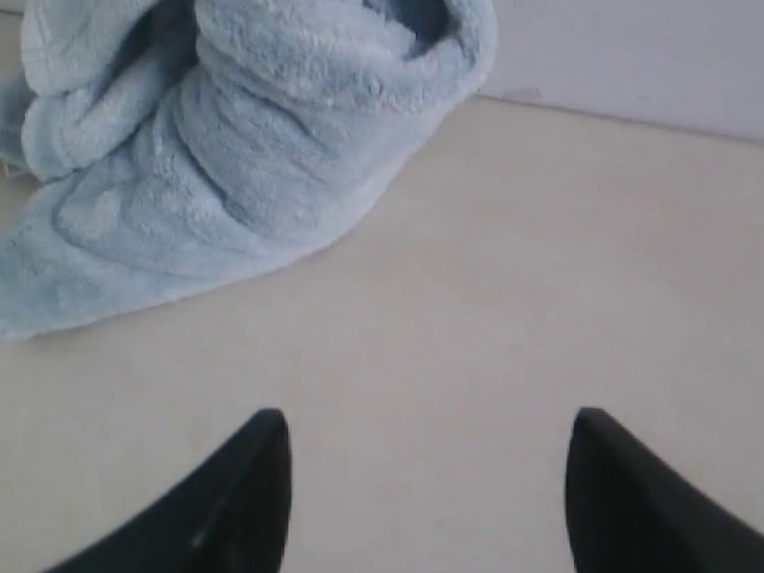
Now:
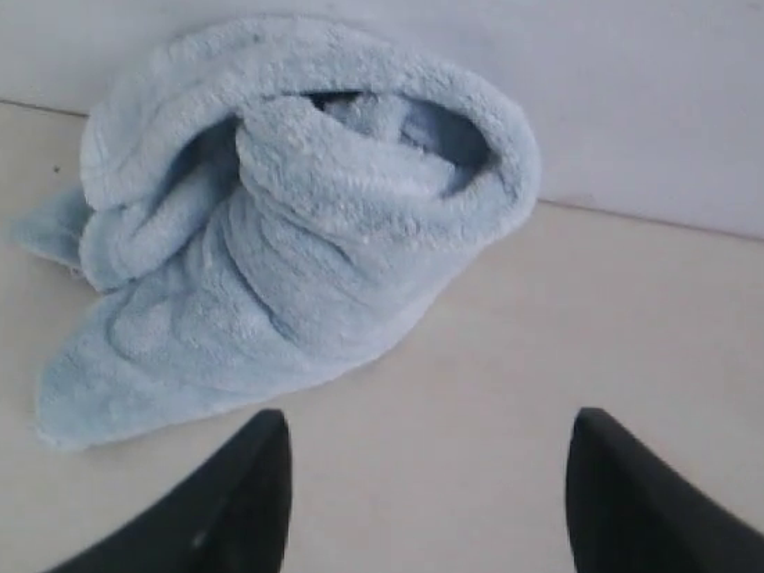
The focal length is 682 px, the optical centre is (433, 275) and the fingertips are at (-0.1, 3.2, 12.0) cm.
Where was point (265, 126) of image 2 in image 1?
out of view
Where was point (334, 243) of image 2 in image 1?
[295, 113]
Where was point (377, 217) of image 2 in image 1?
[342, 77]
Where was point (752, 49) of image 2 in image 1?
out of view
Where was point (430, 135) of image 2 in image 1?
[391, 5]
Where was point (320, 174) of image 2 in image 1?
[286, 33]
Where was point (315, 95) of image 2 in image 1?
out of view
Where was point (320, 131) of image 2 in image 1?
out of view
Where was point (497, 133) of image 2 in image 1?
out of view
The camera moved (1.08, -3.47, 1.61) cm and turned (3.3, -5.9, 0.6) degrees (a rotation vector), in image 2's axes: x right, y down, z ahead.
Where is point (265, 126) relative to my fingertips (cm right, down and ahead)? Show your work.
Same point in image 1: out of view, so can't triangulate
Depth ≈ 24.0 cm
Right of the camera = (x - centre x) * depth / focal length = (265 - 433) * 24.0 / 682 = -5.9 cm
Down from the camera = (y - centre y) * depth / focal length = (126 - 275) * 24.0 / 682 = -5.2 cm
Offset = (right, down, depth) - fingertips = (-5.9, -5.2, 24.0) - (-0.1, 3.2, 12.0) = (-5.8, -8.4, 12.0) cm
Between the fingers? no
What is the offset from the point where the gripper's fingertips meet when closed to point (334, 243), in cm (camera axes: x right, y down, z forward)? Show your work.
Same point in image 1: (295, 113)
Lens distortion: small
Corrected for the turn = (295, 113) rotated by (-3.3, 5.9, -0.6) degrees = (367, 157)
Shift in y = 157 - 243 = -86 px
Pixels from centre = 157 - 275 = -118 px
Depth = (focal length * move down - pixels from centre * move ahead) / shift = (682 * (-3.47) - (-118) * 1.61) / (-86) = (-2366.54 - (-189.98)) / (-86) = -2176.56 / (-86) = 25.3 cm
Right of the camera = (x - centre x) * depth / focal length = (334 - 433) * 25.3 / 682 = -3.7 cm
Down from the camera = (y - centre y) * depth / focal length = (243 - 275) * 25.3 / 682 = -1.2 cm
Offset = (right, down, depth) - fingertips = (-3.7, -1.2, 25.3) - (-0.1, 3.2, 12.0) = (-3.6, -4.4, 13.3) cm
Between the fingers? no
